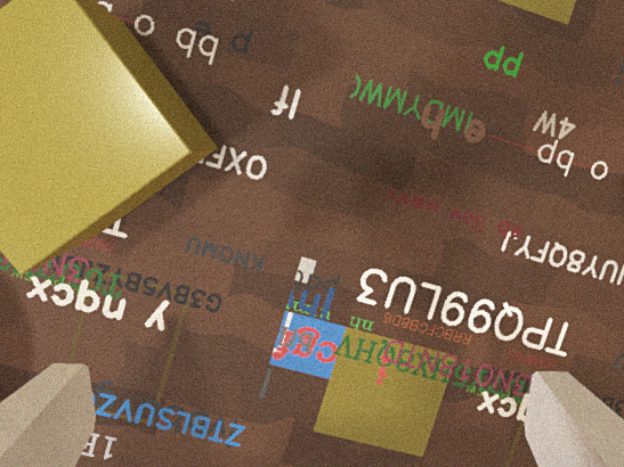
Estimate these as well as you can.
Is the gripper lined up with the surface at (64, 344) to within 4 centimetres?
No.
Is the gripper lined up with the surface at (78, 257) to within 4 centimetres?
No.
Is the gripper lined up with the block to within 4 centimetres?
No.
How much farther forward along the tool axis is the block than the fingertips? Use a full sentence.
In the pointing direction, the distance still to close between the jaws and the block is 2.1 centimetres.
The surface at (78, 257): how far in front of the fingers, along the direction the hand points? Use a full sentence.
Depth-wise, along the approach, the surface at (78, 257) lies in front of the fingers by 6.2 centimetres.
